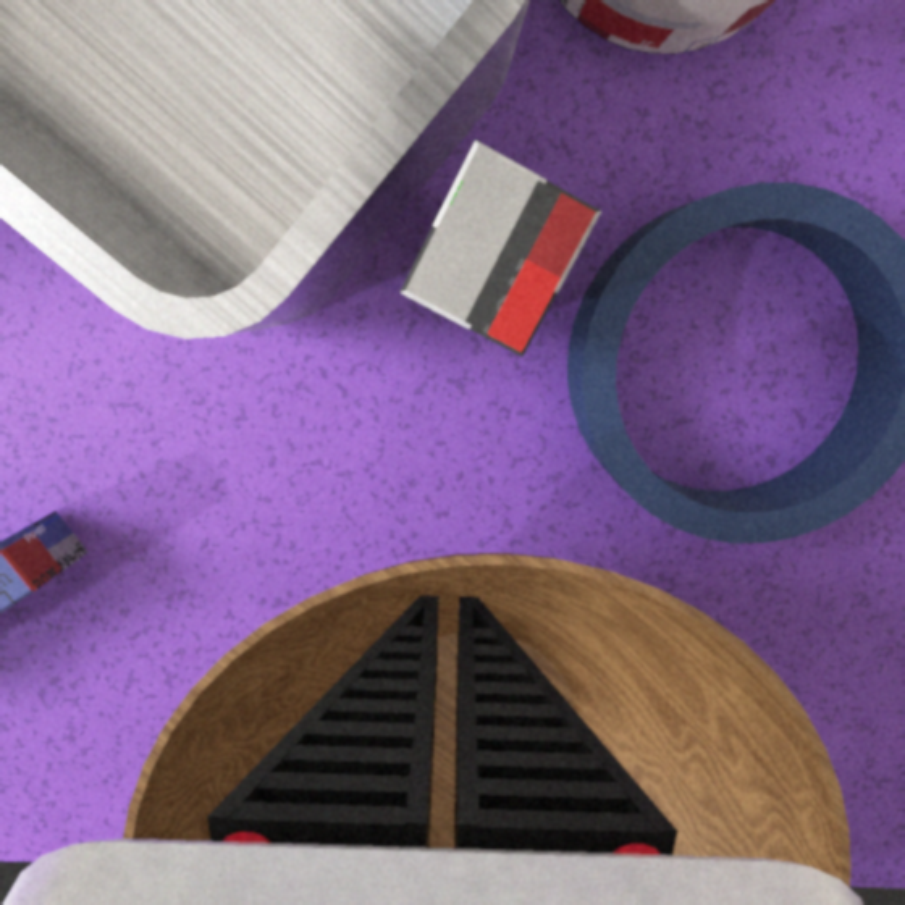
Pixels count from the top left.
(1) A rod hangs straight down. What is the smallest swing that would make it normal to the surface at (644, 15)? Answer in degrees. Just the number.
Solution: 90
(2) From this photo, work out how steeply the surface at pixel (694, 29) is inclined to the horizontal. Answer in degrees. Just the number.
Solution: 90
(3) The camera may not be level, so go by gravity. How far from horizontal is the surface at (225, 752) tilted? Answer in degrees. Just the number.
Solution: 58
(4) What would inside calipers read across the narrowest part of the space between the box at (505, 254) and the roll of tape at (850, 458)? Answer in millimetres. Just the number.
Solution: 18
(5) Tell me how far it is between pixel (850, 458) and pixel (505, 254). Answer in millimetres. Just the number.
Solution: 129
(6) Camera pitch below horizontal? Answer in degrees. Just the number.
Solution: 78
